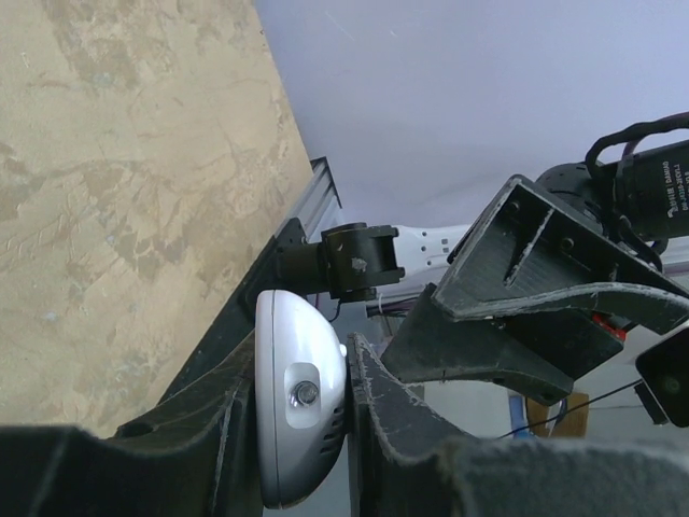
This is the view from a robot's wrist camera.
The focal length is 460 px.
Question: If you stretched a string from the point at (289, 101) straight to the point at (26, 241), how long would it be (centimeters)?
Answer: 56.4

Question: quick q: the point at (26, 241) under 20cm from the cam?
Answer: No

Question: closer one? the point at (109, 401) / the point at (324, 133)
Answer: point at (109, 401)

